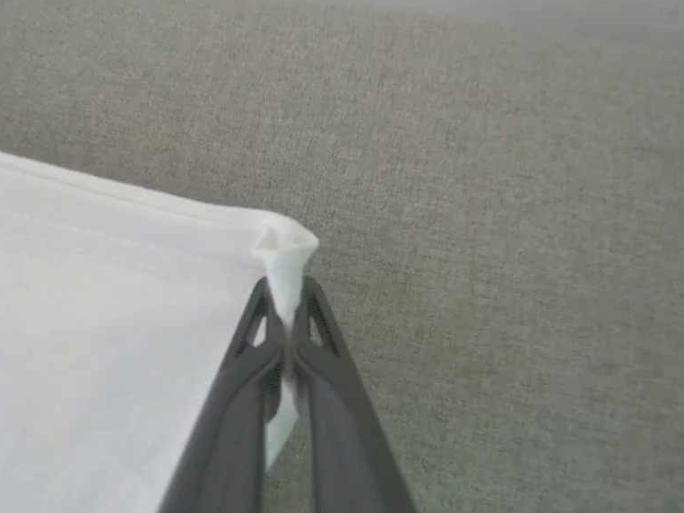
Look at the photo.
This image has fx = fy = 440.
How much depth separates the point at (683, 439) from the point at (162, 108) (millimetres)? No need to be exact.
23
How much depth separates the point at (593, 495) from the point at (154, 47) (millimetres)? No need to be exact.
39
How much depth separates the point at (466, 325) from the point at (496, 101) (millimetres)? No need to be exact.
28
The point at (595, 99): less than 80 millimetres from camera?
no
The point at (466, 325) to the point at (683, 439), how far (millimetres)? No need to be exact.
73
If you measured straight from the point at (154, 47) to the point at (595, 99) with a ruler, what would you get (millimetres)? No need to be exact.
187
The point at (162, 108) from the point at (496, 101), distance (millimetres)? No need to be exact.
136
